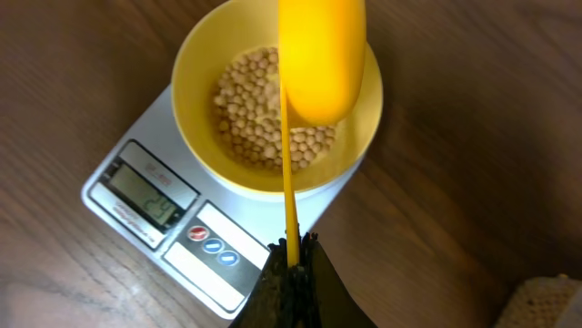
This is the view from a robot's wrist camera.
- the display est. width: 1.8 cm.
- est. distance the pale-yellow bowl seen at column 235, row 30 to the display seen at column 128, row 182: 13.3 cm.
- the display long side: 5.2 cm.
